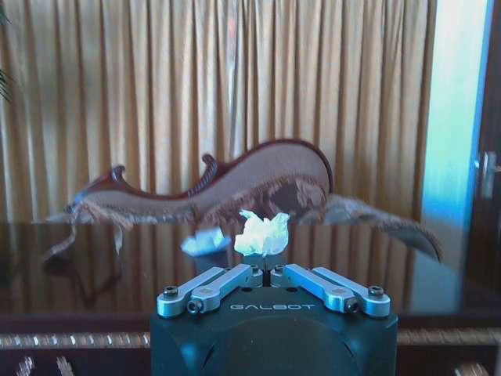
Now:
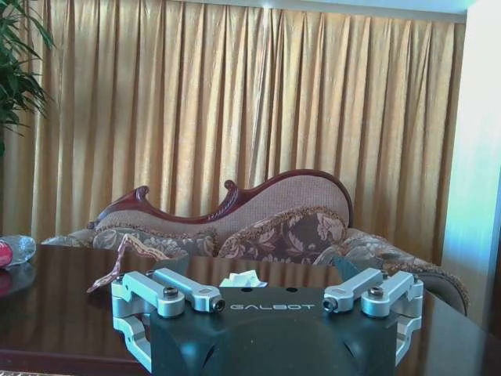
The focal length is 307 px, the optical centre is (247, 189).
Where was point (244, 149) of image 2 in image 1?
[221, 122]
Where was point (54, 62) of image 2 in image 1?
[11, 39]
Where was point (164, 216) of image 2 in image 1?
[143, 194]
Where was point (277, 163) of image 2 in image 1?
[256, 134]
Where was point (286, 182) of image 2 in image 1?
[265, 152]
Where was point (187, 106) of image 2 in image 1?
[159, 81]
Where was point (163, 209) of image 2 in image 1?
[143, 188]
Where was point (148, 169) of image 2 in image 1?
[124, 149]
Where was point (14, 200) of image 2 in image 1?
out of view
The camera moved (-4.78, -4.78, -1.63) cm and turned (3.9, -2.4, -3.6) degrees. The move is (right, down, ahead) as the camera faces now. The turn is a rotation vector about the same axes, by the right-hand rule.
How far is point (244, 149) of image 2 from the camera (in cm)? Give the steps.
Match in image 1: (221, 122)
Lens distortion: small
With the camera's turn undone = (221, 122) rotated by (-3.9, 2.4, 3.6) degrees = (238, 143)
Disparity in x = 238 - 244 = -6 px, too small to triangulate
Depth ≈ 248.3 cm
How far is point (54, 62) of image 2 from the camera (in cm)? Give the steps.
Match in image 1: (11, 39)
Lens distortion: small
With the camera's turn undone = (11, 39) rotated by (-3.9, 2.4, 3.6) degrees = (46, 55)
Disparity in x = 46 - 54 = -8 px, too small to triangulate
Depth ≈ 242.4 cm
